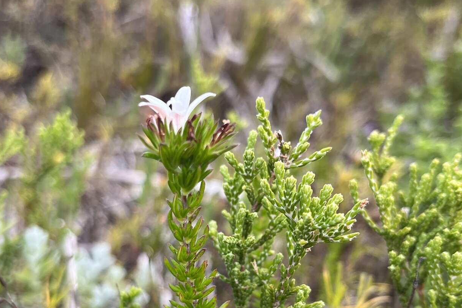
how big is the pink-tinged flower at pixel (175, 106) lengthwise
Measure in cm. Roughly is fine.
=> ~2 centimetres
